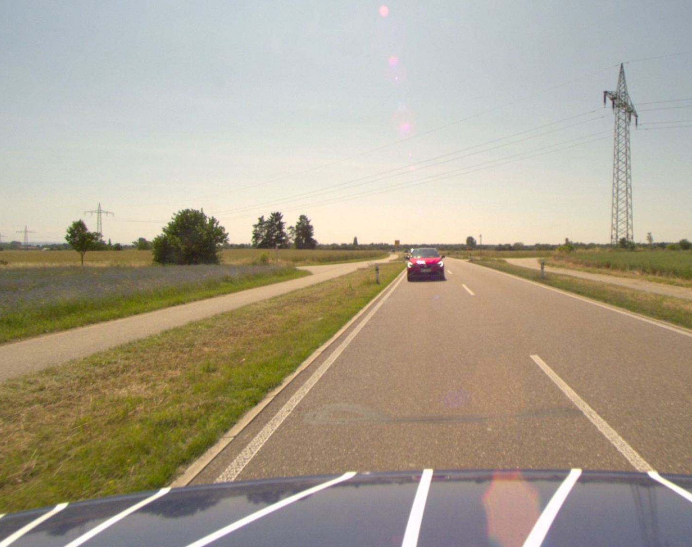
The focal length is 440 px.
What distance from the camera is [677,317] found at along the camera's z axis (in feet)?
27.8

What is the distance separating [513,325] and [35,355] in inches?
354

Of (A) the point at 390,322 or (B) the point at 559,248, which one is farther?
(B) the point at 559,248

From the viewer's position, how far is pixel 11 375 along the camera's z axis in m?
7.81

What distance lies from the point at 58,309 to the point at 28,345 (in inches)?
96.0

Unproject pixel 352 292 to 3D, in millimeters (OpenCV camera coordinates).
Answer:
(411, 717, 16903)

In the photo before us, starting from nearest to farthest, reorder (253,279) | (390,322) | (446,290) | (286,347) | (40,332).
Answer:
1. (286,347)
2. (390,322)
3. (40,332)
4. (446,290)
5. (253,279)

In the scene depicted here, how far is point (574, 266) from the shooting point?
30.2 metres

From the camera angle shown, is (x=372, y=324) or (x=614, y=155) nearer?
(x=372, y=324)

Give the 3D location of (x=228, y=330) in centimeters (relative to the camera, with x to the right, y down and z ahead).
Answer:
(-246, 124, 1048)

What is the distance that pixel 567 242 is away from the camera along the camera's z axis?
5495 cm

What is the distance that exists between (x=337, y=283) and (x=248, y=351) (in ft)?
49.5

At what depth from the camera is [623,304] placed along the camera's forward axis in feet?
34.3

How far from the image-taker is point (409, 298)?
47.3 ft

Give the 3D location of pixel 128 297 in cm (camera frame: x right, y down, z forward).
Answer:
(-667, 70, 1559)

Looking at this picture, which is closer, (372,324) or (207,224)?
(372,324)

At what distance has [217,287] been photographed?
814 inches

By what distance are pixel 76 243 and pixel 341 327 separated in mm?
47221

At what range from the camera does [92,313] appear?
45.2ft

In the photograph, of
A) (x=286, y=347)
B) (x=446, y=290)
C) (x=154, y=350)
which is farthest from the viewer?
(x=446, y=290)

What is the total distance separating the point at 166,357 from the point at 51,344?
3.70 metres

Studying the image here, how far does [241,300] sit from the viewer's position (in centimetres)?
1708

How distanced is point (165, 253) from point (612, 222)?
2274 inches
